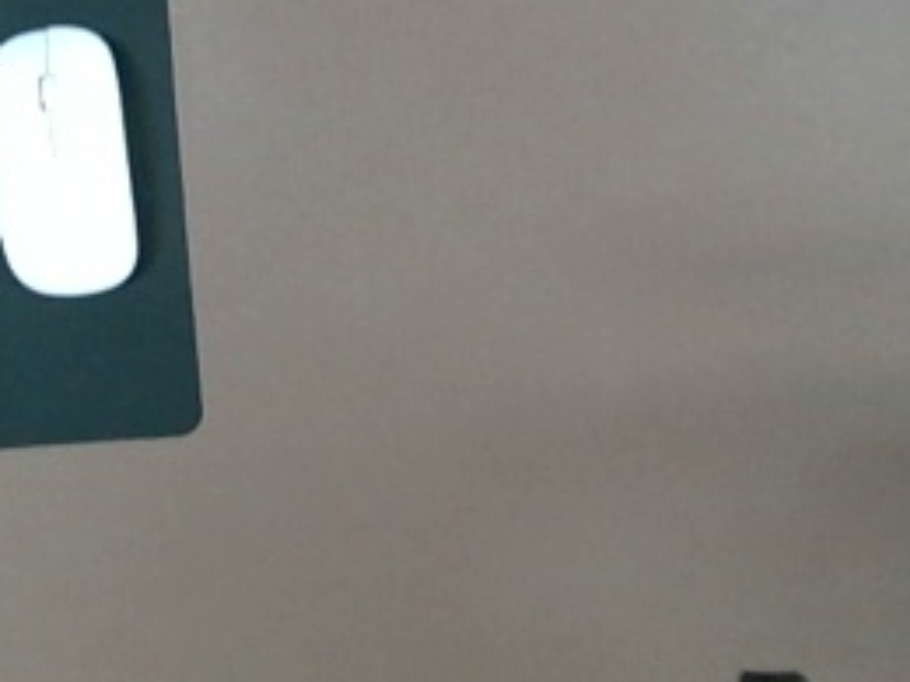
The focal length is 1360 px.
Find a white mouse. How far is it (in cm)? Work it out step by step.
Location: (54, 127)
Opposite edges: (42, 31), (75, 294)
Apparent size = √((75 - 42)² + (294 - 31)²) = 265 px
Actual size ≈ 11.3 cm
Distance = focal length × actual size / apparent size = 1360 × 11.3 / 265 = 58.0 cm
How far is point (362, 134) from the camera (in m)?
0.59
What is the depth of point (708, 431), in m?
0.61
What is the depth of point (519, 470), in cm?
60.5
